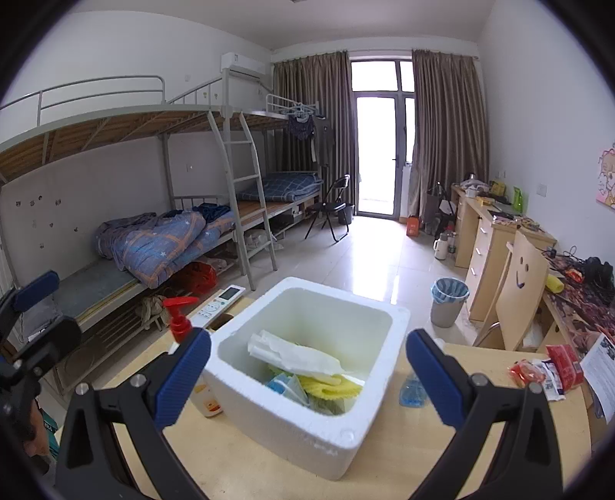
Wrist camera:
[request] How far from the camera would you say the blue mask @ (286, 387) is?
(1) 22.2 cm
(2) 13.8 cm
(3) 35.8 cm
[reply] 1
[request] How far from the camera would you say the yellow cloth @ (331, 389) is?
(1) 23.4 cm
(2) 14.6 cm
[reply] 1
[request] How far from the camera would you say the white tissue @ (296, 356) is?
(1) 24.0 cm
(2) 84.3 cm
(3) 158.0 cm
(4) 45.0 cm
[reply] 1
